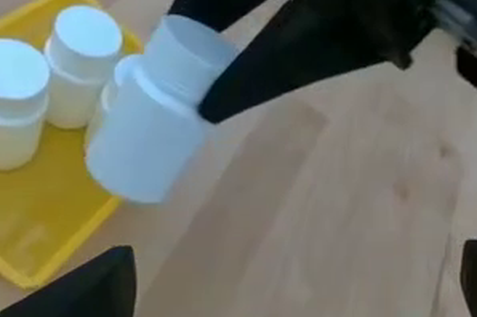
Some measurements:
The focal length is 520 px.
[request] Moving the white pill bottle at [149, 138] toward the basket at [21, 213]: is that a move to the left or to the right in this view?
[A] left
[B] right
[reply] A
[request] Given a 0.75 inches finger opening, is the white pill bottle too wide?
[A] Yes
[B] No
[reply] A
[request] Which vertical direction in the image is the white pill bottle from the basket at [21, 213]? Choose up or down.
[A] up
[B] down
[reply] A
